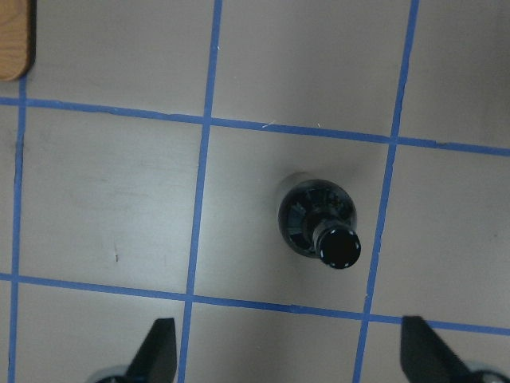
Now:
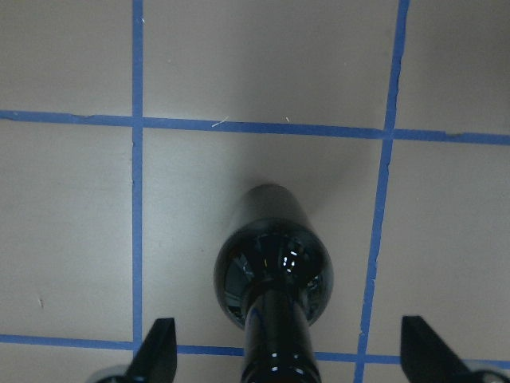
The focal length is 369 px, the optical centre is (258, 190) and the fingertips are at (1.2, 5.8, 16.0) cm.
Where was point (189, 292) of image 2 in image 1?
[234, 254]
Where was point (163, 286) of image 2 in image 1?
[214, 249]
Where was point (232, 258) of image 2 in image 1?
[290, 206]
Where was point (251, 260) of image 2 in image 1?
[304, 205]
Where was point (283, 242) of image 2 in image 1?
[325, 194]
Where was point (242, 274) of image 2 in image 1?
[298, 214]
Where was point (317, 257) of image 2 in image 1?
[349, 207]
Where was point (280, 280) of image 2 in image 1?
[329, 213]
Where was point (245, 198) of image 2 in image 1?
[284, 182]
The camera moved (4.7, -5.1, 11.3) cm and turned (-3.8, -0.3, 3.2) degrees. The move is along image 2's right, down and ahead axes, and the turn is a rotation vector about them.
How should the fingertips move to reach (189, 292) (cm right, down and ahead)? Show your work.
Same point in image 1: (234, 254)
Lens distortion: small
With the camera's turn undone = (234, 254) rotated by (3.8, 0.3, -3.2) degrees = (239, 230)
Shift in y = 230 - 292 = -62 px
Pixels from centre = 230 - 190 = 40 px
Depth = (focal length * move down - pixels from centre * move ahead) / shift = (369 * (-5.1) - 40 * 11.3) / (-62) = (-1881.9 - 452) / (-62) = -2333.9 / (-62) = 37.6 cm
Right of the camera = (x - centre x) * depth / focal length = (189 - 258) * 37.6 / 369 = -7.0 cm
Down from the camera = (y - centre y) * depth / focal length = (292 - 190) * 37.6 / 369 = 10.4 cm
From the fingertips = (right, down, depth) - fingertips = (-7.0, 10.4, 37.6) - (1.2, 5.8, 16.0) = (-8.2, 4.6, 21.6) cm
If I closed now, would that point be between the fingertips? no
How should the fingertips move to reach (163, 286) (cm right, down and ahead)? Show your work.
Same point in image 1: (214, 249)
Lens distortion: small
With the camera's turn undone = (214, 249) rotated by (3.8, 0.3, -3.2) degrees = (219, 226)
Shift in y = 226 - 286 = -60 px
Pixels from centre = 226 - 190 = 36 px
Depth = (focal length * move down - pixels from centre * move ahead) / shift = (369 * (-5.1) - 36 * 11.3) / (-60) = (-1881.9 - 406.8) / (-60) = -2288.7 / (-60) = 38.1 cm
Right of the camera = (x - centre x) * depth / focal length = (163 - 258) * 38.1 / 369 = -9.8 cm
Down from the camera = (y - centre y) * depth / focal length = (286 - 190) * 38.1 / 369 = 9.9 cm
From the fingertips = (right, down, depth) - fingertips = (-9.8, 9.9, 38.1) - (1.2, 5.8, 16.0) = (-11.0, 4.1, 22.1) cm
If I closed now, would that point be between the fingertips? no
